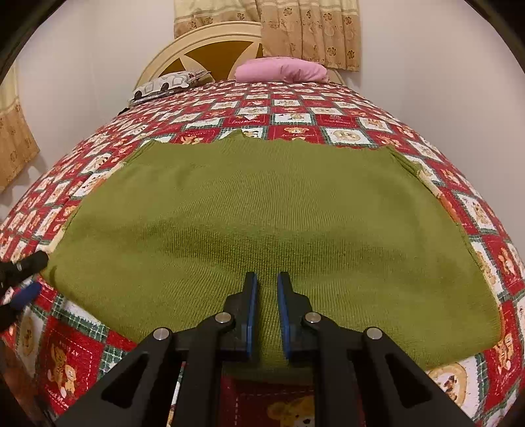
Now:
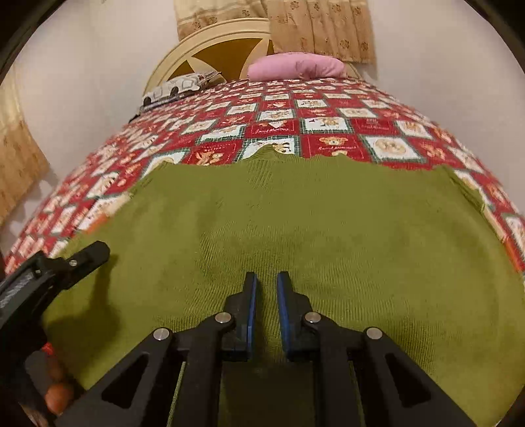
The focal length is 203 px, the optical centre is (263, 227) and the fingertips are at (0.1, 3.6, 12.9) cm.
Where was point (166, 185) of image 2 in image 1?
[154, 154]
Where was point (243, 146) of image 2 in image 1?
[220, 132]
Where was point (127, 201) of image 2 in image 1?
[121, 170]
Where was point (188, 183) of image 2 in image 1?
[174, 155]
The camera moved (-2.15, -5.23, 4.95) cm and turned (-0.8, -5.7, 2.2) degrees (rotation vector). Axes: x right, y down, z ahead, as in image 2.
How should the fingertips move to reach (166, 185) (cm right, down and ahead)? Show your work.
Match in image 1: (154, 154)
Lens distortion: too large to triangulate
Estimated depth ≈ 19.7 cm
Right of the camera ≈ -10.5 cm
Down from the camera ≈ -4.6 cm
Offset = (right, down, depth) - fingertips = (-10.5, -4.6, 19.7) - (0.1, 3.6, 12.9) = (-10.6, -8.2, 6.8) cm
Between the fingers? no
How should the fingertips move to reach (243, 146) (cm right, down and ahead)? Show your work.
Match in image 1: (220, 132)
Lens distortion: too large to triangulate
Estimated depth ≈ 29.2 cm
Right of the camera ≈ -3.1 cm
Down from the camera ≈ -12.5 cm
Offset = (right, down, depth) - fingertips = (-3.1, -12.5, 29.2) - (0.1, 3.6, 12.9) = (-3.2, -16.1, 16.3) cm
Between the fingers? no
